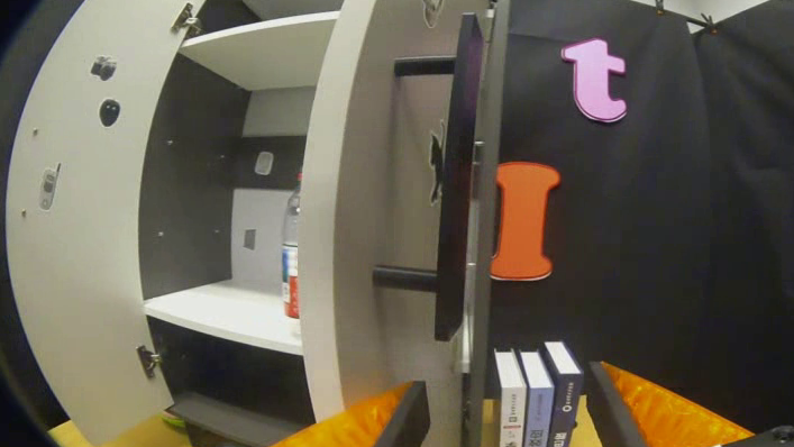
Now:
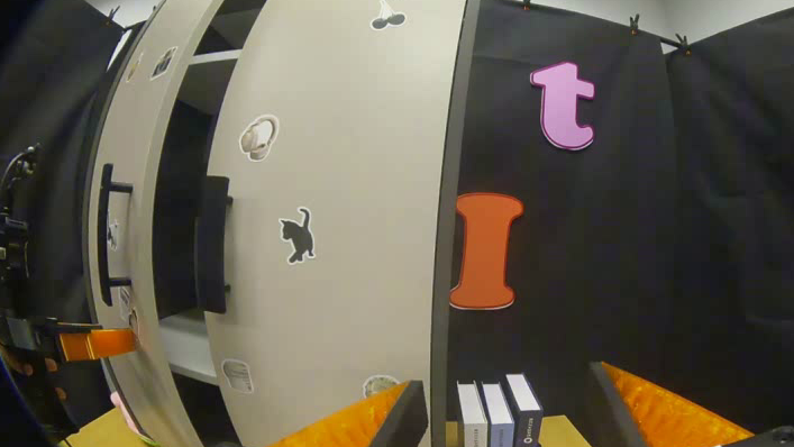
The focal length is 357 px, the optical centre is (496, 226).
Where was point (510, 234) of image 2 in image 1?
[547, 203]
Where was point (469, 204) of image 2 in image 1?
[508, 174]
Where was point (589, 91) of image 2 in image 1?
[619, 66]
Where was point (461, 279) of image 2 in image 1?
[499, 249]
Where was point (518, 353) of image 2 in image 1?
[556, 323]
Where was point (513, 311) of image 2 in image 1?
[551, 282]
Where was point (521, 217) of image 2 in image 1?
[558, 187]
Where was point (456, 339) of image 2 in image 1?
[494, 310]
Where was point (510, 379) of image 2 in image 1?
[549, 346]
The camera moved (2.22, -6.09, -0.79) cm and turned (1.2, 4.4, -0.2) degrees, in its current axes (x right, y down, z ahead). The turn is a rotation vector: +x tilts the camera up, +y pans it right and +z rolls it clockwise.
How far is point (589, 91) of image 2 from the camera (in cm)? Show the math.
Match in image 1: (619, 66)
Lens distortion: too large to triangulate
Estimated depth ≈ 89.2 cm
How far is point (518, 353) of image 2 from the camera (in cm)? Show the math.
Match in image 1: (556, 323)
Lens distortion: too large to triangulate
Estimated depth ≈ 81.2 cm
